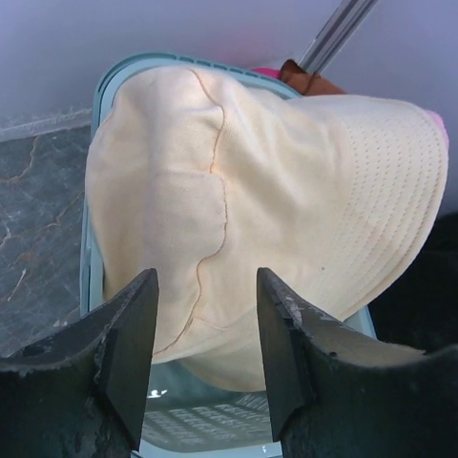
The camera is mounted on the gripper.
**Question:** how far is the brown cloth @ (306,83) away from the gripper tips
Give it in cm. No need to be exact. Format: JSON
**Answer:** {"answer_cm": 40}

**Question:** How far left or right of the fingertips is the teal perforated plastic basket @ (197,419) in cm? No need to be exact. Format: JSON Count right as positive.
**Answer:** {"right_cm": -1}

